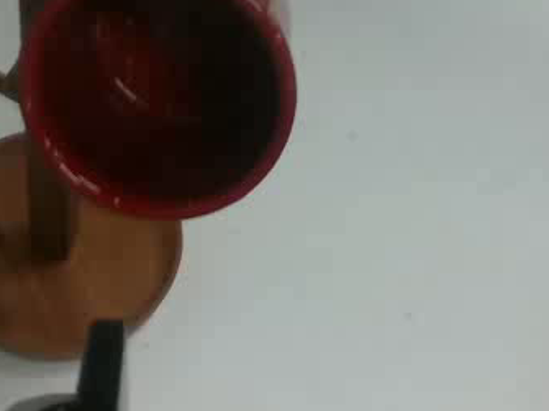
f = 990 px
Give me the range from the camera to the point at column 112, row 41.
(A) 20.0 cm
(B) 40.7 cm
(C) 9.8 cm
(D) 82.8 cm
(B) 40.7 cm
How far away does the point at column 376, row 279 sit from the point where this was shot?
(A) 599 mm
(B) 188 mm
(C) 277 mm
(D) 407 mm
(A) 599 mm
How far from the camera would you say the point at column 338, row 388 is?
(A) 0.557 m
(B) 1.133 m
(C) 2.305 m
(A) 0.557 m
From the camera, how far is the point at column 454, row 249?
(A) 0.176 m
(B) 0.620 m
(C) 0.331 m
(B) 0.620 m
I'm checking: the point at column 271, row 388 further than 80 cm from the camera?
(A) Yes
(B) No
(B) No
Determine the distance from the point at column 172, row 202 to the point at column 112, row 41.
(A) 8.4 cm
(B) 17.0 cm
(A) 8.4 cm
